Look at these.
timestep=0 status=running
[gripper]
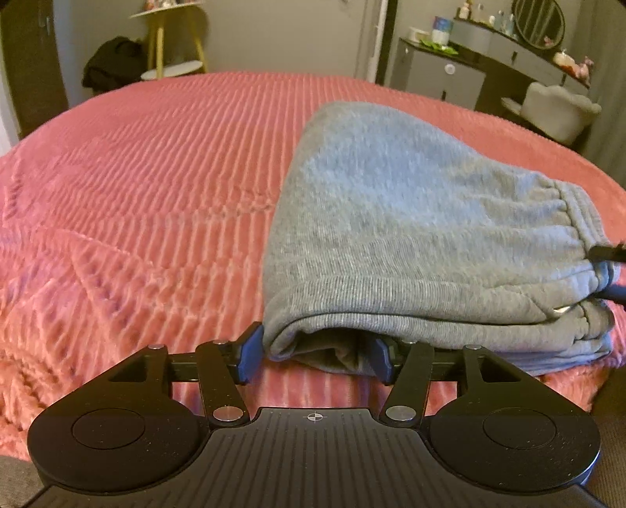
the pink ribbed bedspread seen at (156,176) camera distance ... 10.7 inches
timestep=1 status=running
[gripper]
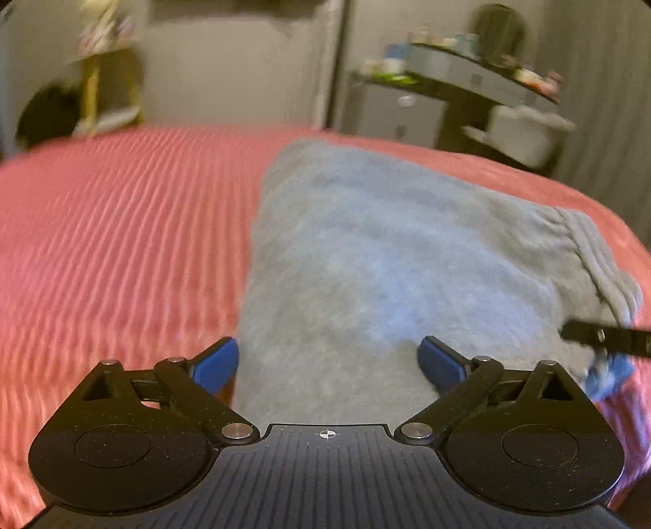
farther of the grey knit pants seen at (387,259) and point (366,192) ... Point (366,192)
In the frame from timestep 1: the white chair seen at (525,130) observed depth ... 42.6 inches
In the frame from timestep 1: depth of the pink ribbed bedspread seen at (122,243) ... 8.7 inches
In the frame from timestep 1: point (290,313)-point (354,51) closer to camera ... Point (290,313)
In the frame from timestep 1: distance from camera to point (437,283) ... 7.1 inches
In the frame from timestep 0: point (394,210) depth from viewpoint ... 7.2 inches
